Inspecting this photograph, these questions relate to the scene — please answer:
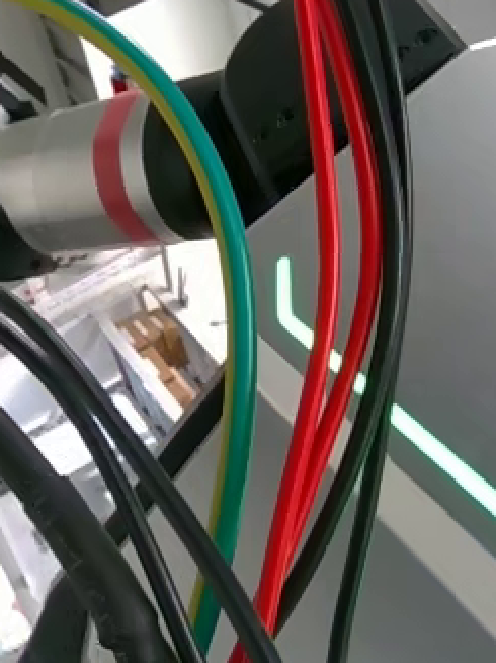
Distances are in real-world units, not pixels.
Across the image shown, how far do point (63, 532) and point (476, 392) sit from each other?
127 mm

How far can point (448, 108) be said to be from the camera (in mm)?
248

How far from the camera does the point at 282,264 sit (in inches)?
9.68

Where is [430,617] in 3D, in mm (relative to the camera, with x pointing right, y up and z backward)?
(41, -65, -181)

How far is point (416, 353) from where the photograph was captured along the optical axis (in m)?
0.208

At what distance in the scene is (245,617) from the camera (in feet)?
0.315

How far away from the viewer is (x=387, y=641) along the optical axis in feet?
0.598

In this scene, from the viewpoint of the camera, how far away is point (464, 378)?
197mm

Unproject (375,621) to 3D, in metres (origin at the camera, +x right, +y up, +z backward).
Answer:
(0.030, -0.068, -0.186)

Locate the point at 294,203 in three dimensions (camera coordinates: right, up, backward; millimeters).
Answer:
(14, 40, -256)

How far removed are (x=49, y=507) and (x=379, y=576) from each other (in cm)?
12.0

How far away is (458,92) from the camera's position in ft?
0.816

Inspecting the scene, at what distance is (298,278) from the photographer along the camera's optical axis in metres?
0.239

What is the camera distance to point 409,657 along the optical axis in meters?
0.178
